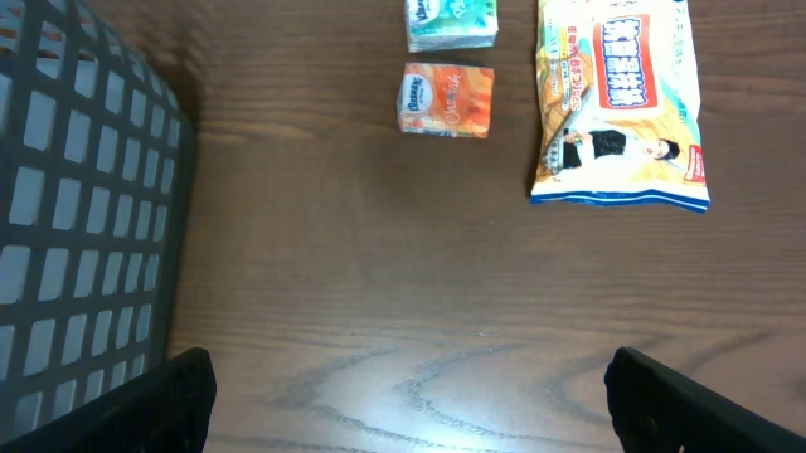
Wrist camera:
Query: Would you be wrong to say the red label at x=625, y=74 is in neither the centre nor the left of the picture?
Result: no
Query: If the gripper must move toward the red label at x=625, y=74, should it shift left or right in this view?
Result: right
